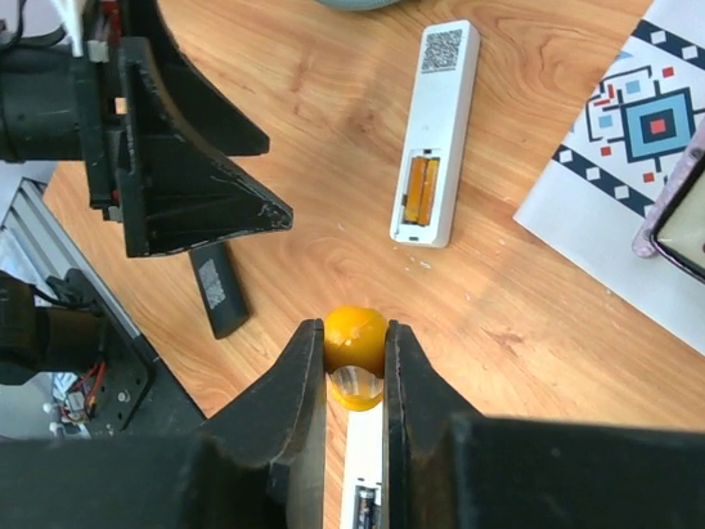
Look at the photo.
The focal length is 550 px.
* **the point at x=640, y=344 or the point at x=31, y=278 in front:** point at x=640, y=344
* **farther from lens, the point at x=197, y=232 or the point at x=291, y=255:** point at x=291, y=255
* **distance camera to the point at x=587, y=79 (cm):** 32.8
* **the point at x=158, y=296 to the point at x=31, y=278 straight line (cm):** 25.1
